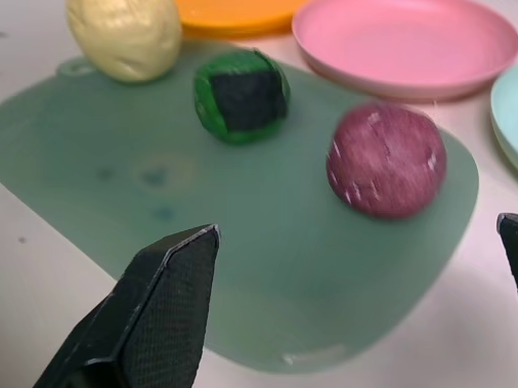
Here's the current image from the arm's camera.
### To back away from the yellow pear at (122, 11), should the gripper move toward the left or right side of the image?
right

### From the camera's viewpoint, on which side of the green toy at (240, 85) is the yellow pear at (122, 11) not located: left or right?
right

### Pulling a blind down over this picture from the top, which disappears first: the yellow pear at (122, 11) or the green toy at (240, 85)?
the yellow pear

